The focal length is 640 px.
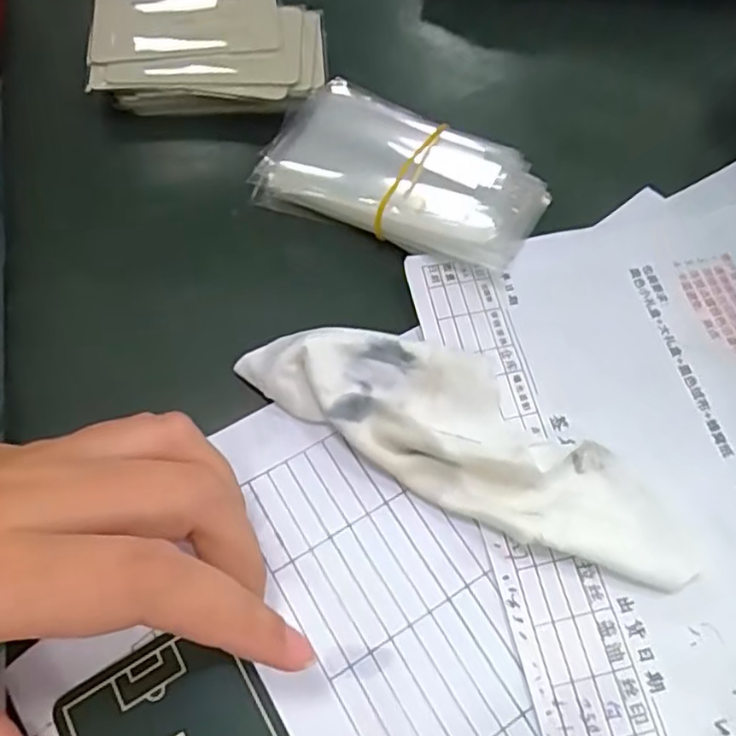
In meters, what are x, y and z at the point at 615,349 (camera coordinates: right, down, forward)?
(0.091, -0.007, 0.235)

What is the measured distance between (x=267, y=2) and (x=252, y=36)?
0.024 m

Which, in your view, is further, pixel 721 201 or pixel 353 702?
pixel 721 201

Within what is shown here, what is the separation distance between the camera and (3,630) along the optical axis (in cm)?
13.7

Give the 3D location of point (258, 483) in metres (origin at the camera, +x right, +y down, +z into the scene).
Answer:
(-0.037, 0.039, 0.212)

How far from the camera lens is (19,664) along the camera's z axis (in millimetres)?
185

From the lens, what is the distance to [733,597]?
0.640 ft

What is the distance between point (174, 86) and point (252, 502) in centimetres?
19.9

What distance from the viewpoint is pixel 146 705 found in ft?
0.595

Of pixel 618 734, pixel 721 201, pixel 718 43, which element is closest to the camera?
pixel 618 734

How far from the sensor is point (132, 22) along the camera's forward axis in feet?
1.083

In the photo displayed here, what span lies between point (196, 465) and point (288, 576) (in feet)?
0.168

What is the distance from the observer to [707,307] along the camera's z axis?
24.5 centimetres

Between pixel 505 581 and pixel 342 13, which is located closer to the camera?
pixel 505 581

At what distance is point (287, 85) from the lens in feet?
0.920

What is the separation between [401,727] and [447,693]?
16mm

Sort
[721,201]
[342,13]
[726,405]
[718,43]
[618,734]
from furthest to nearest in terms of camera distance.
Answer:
[342,13] → [718,43] → [721,201] → [726,405] → [618,734]

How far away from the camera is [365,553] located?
20.2 cm

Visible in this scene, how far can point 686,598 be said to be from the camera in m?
0.194

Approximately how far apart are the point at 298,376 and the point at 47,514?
91 mm

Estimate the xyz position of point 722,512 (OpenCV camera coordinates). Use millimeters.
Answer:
(115, 47, 206)
